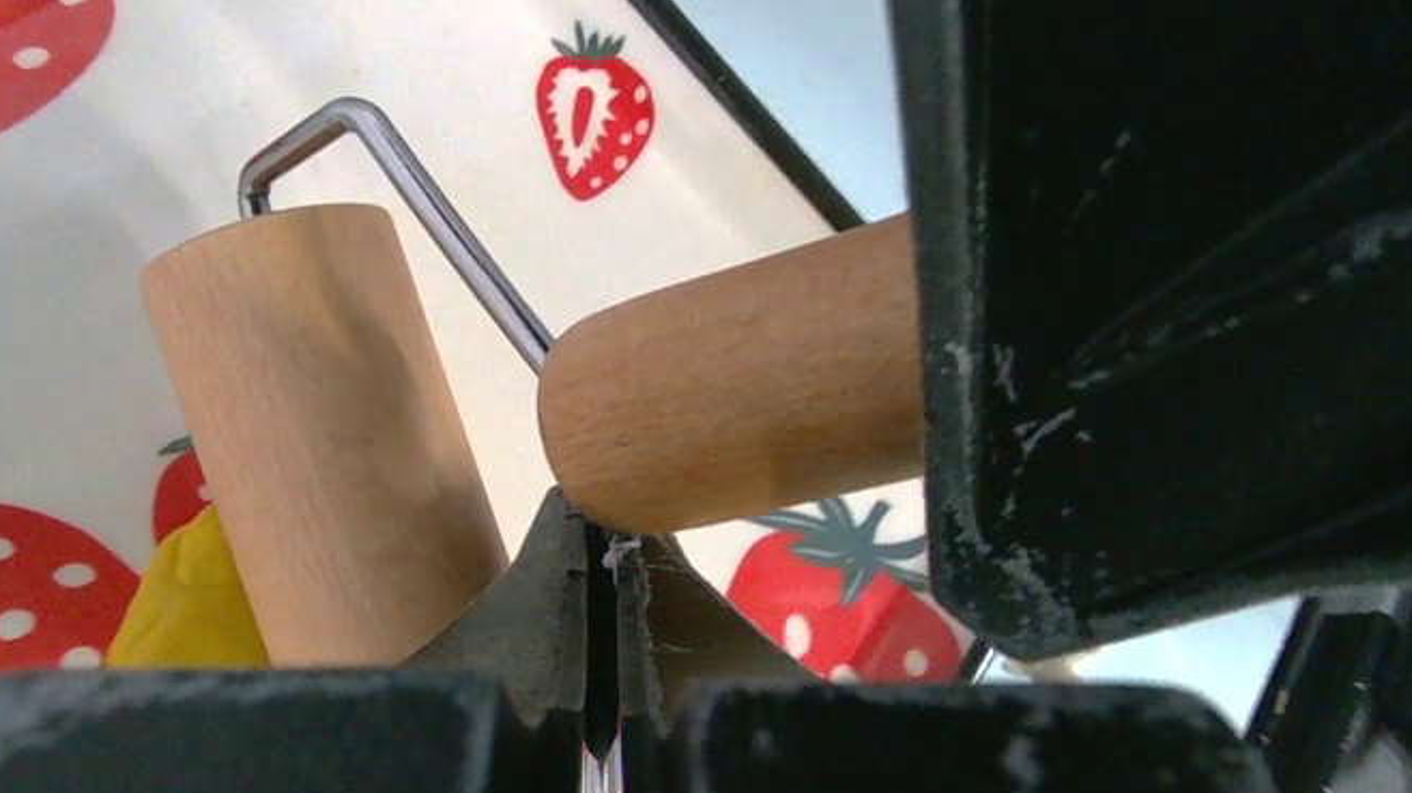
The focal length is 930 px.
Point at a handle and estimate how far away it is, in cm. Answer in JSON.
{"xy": [731, 405], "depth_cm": 9.6}
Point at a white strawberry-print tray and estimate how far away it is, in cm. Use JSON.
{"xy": [3, 82], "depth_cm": 17.5}
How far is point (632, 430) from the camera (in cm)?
9.9
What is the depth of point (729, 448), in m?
0.098
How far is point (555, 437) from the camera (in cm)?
10.3
